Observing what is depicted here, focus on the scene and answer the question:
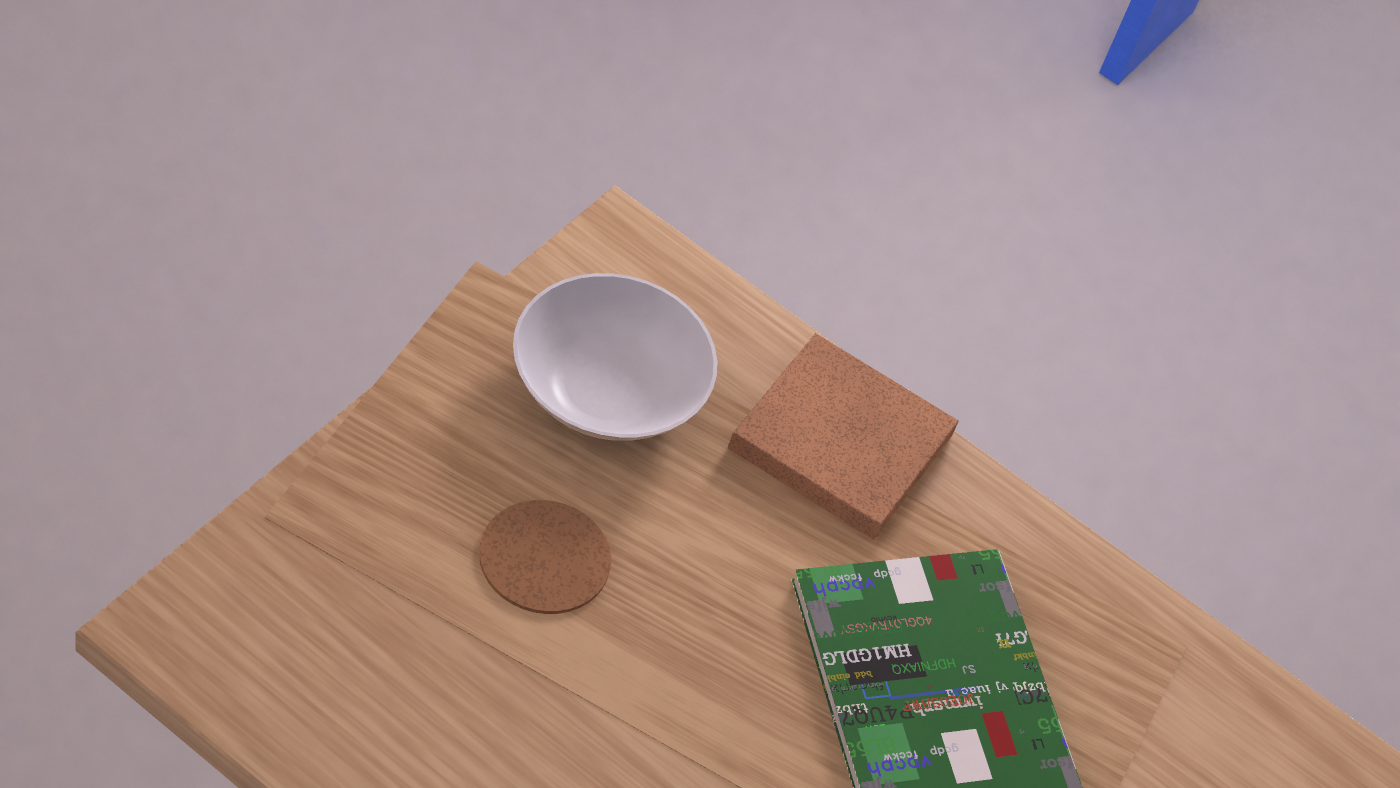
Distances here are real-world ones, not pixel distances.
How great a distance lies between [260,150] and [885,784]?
1.690 metres

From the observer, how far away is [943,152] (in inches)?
135.12

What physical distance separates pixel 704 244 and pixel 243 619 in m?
1.556

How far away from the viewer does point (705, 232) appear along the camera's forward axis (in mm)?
3266

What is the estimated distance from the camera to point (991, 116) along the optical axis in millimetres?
3490

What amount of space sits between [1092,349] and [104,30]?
4.352ft

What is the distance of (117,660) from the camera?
1.733 meters

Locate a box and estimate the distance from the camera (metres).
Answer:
(843, 435), 1.938 metres

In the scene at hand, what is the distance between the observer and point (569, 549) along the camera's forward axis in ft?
6.070

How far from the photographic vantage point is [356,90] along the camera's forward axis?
330.0cm

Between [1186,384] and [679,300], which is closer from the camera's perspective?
[679,300]

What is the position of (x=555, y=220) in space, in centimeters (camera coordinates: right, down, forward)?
(-18.2, -21.9, 323.1)

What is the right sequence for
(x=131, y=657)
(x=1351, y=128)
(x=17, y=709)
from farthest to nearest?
(x=1351, y=128) > (x=17, y=709) > (x=131, y=657)

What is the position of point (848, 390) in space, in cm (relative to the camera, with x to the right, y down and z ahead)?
(11.4, -0.3, 196.5)

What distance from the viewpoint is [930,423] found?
196.1cm

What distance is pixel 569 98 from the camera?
3.362m

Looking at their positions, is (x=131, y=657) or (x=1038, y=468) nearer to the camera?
(x=131, y=657)

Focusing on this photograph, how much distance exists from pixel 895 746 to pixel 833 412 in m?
0.283

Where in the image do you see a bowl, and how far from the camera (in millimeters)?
[614,356], 1964 millimeters
